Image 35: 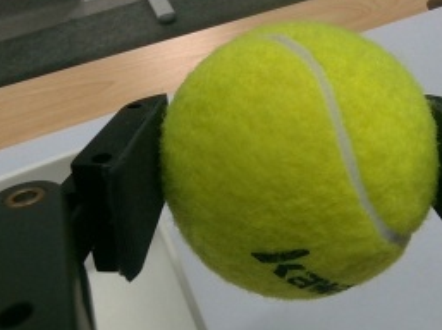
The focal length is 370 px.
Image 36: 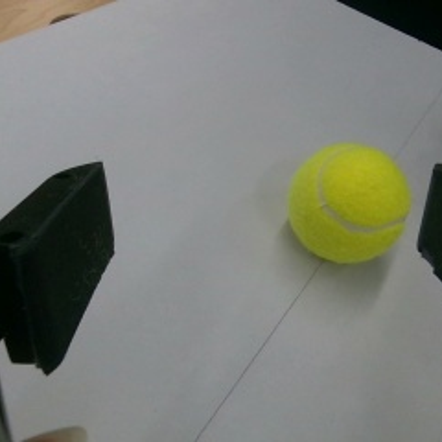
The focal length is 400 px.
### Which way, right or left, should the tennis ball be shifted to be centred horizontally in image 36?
Left.

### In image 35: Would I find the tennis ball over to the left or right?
Right.

